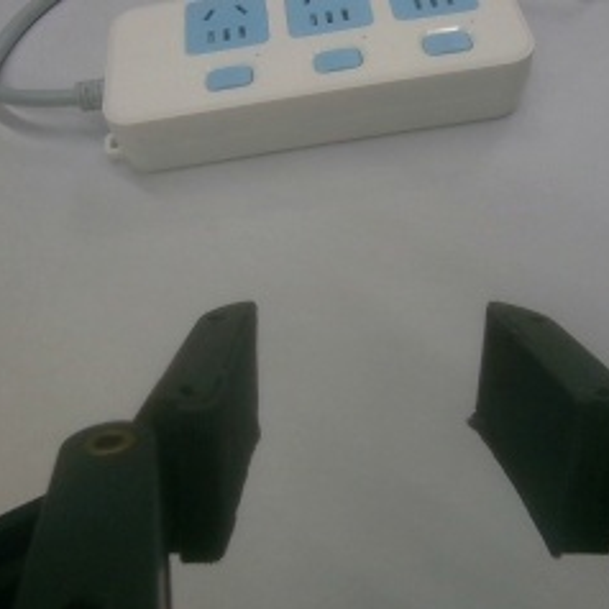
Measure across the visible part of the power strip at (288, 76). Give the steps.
Physical size ~ 16.3 cm
Edge pixels: (106, 90), (530, 58)
Size in the image = sqrt((530 - 106)**2 + (90 - 58)**2) = 425 px
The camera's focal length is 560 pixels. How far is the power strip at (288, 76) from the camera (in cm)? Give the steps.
Distance from the camera = focal length * physical size / size in the image = 560 * 16.3 / 425 = 21.5 cm
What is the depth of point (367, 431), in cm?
17.8
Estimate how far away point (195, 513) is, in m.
0.072
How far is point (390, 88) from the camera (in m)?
0.210
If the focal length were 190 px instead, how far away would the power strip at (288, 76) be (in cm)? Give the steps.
Distance from the camera = focal length * physical size / size in the image = 190 * 16.3 / 425 = 7.3 cm
